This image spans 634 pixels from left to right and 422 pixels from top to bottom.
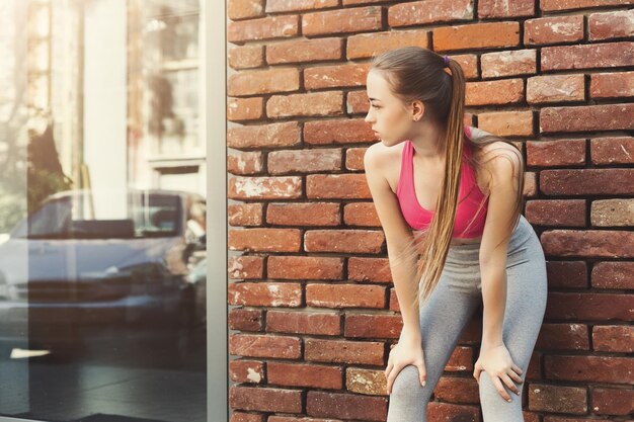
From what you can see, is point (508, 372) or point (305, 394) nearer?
point (508, 372)

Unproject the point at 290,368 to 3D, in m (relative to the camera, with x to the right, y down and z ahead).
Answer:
(-0.10, 0.58, 3.38)

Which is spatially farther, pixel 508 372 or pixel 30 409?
pixel 30 409

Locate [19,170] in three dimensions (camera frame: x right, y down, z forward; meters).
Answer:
(-1.83, -0.25, 5.66)

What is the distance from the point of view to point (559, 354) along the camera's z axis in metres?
3.02

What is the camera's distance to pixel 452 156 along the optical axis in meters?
2.55

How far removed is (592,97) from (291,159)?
1.08m

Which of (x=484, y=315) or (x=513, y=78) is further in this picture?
(x=513, y=78)

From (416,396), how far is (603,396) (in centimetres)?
73

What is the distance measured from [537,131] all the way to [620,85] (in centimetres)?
30

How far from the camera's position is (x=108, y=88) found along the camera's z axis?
10.4m

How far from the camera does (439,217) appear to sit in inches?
101

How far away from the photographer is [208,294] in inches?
143

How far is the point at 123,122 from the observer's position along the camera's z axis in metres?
11.8

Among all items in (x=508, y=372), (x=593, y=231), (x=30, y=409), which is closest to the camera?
(x=508, y=372)

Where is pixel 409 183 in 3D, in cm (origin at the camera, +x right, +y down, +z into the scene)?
(27, -8, 268)

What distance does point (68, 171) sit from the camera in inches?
271

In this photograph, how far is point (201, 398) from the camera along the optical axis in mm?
4000

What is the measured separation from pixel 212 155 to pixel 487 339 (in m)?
1.47

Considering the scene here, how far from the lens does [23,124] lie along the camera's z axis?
596 centimetres

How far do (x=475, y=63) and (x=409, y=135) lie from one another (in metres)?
0.64

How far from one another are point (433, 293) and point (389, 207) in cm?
32

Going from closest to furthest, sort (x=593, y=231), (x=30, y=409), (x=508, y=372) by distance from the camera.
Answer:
(x=508, y=372) → (x=593, y=231) → (x=30, y=409)
